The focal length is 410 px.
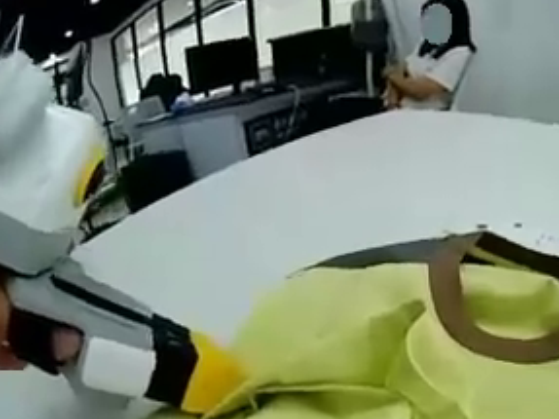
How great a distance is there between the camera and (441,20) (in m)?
1.778

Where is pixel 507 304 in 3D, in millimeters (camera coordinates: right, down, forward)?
(128, 51, 203)

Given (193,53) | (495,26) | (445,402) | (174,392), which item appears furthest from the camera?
(193,53)

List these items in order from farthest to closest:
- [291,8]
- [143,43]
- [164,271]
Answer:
[143,43], [291,8], [164,271]

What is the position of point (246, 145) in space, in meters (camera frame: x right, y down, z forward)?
(-0.185, -0.337, 2.143)

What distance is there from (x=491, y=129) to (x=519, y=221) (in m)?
0.448

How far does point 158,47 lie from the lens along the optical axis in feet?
17.561

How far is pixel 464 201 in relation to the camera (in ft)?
1.277

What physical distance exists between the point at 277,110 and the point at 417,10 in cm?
97.8

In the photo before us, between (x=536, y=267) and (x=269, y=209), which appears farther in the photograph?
(x=269, y=209)

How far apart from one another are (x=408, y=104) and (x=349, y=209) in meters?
1.631

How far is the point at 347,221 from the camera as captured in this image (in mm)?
392

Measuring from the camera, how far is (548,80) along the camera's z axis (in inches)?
78.32

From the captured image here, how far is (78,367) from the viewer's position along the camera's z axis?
0.459 feet

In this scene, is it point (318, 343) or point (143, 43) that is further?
point (143, 43)

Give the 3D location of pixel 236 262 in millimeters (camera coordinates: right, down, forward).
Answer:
(-38, 44, 365)

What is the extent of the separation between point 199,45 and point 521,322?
2778 mm

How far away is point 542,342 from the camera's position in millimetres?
176

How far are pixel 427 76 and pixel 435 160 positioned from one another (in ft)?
4.880

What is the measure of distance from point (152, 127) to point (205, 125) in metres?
0.619

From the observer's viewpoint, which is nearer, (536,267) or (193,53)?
(536,267)

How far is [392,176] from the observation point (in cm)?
49.9

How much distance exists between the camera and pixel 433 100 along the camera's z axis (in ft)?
5.941
